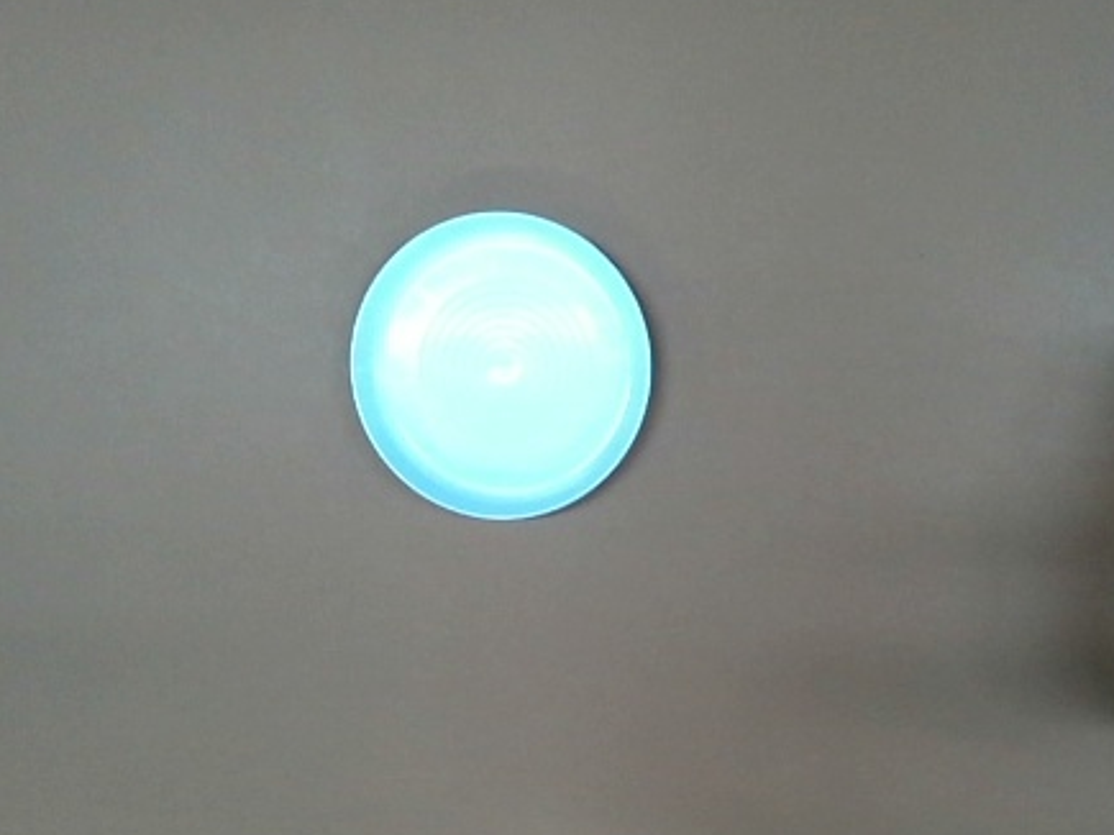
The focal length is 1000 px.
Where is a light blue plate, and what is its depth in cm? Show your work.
Position in the image: (500, 359)
Edge pixels: (501, 213), (501, 518)
Size in pixels = 518 - 213 = 305 px
Actual size ≈ 18.5 cm
Depth = focal length · actual size / size in pixels = 1000 · 18.5 / 305 = 60.7 cm
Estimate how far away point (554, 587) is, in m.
0.642
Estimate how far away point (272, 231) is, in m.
0.617
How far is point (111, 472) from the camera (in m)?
0.644
